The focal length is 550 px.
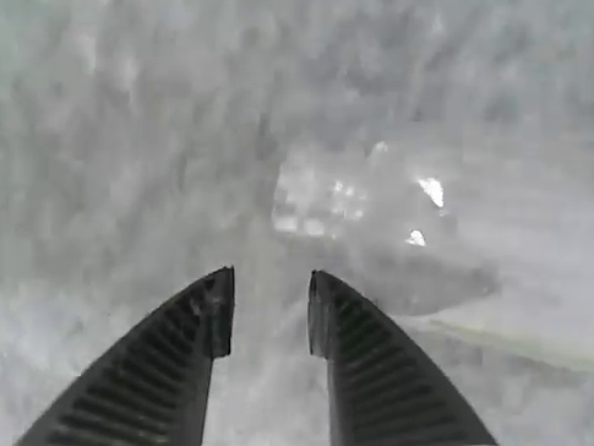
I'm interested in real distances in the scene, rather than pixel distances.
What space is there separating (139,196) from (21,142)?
3.4 cm

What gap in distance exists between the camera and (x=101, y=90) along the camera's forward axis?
134mm

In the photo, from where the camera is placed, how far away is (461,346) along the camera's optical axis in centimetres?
14.7

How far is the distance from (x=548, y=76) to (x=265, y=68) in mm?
60

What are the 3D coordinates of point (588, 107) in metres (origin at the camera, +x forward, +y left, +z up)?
(0.114, -0.061, 0.024)

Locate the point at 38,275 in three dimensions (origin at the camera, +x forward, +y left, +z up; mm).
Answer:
(164, 76, -15)

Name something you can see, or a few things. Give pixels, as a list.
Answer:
- clear bottle (366,229)

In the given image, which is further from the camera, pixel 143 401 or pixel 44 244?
pixel 44 244

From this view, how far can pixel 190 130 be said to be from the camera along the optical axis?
0.440 feet

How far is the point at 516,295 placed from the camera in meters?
0.137

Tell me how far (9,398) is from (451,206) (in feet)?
0.528

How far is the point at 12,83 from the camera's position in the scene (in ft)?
0.452

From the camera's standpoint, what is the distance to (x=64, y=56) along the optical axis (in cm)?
13.2

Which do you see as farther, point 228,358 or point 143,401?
point 228,358

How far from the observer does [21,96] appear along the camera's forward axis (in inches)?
5.47

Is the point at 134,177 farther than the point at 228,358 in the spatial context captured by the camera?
No

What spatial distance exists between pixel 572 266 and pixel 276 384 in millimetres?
88

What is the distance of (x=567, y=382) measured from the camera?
14.6 cm
